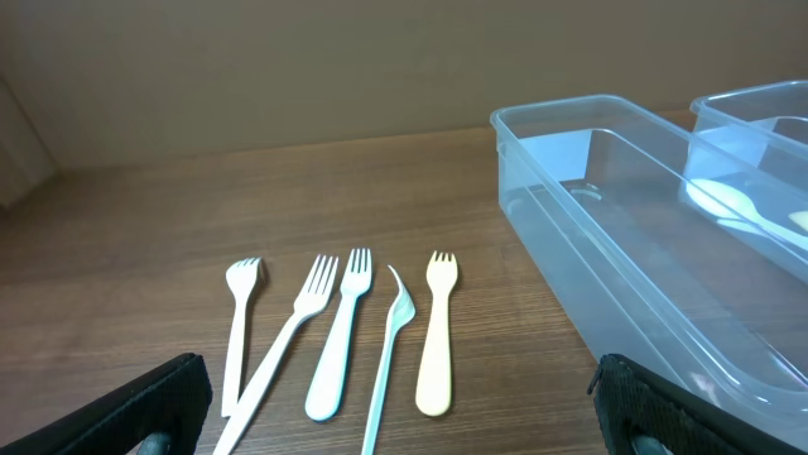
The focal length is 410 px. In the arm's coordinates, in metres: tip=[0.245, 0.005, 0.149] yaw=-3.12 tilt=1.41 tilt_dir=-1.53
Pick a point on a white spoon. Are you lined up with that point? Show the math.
White spoon: at (727, 197)
Going straight down, the gripper lands: below the picture
Error right in the picture ≈ 0.238 m
Error up in the picture ≈ 0.209 m
Picture right, in the arm's axes = (cos(yaw), sin(yaw)) = (cos(-3.12), sin(-3.12)) = (-1.000, -0.022)
Picture up, in the arm's axes = (-sin(yaw), cos(yaw)) = (0.022, -1.000)
Move = error right × picture right + error up × picture up = 0.238 × (-1.000, -0.022) + 0.209 × (0.022, -1.000) = (-0.233, -0.214) m
Goal = tip + move = (0.245, 0.005) + (-0.233, -0.214) = (0.012, -0.209) m
Length of the move = √((-0.233)² + (-0.214)²) = 0.316 m
Lined up (within 0.02 m)? 0.316 ≥ 0.02, so no
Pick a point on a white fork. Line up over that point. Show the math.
White fork: at (326, 387)
Going straight down, the gripper lands: below the picture
Error right in the picture ≈ -0.067 m
Error up in the picture ≈ 0.102 m
Picture right, in the arm's axes = (cos(yaw), sin(yaw)) = (cos(-3.12), sin(-3.12)) = (-1.000, -0.022)
Picture up, in the arm's axes = (-sin(yaw), cos(yaw)) = (0.022, -1.000)
Move = error right × picture right + error up × picture up = -0.067 × (-1.000, -0.022) + 0.102 × (0.022, -1.000) = (0.069, -0.101) m
Goal = tip + move = (0.245, 0.005) + (0.069, -0.101) = (0.314, -0.096) m
Length of the move = √(0.069² + (-0.101)²) = 0.122 m
Already lined up (within 0.02 m)? 0.122 ≥ 0.02, so no
